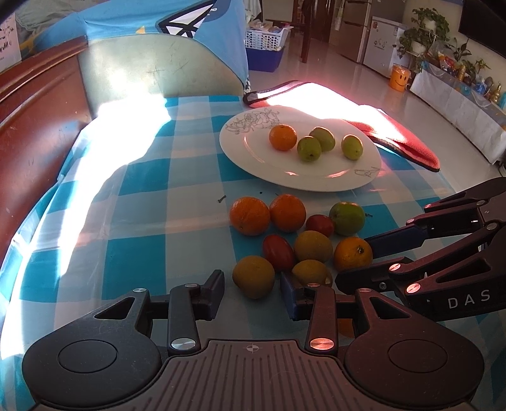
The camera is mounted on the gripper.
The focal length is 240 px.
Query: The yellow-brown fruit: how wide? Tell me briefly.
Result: Maybe 0.027 m.
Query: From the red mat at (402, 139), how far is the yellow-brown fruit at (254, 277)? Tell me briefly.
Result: Somewhere around 0.310 m.
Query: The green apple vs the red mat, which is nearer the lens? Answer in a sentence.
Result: The green apple is closest.
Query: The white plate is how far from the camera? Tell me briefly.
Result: Somewhere near 0.263 m.
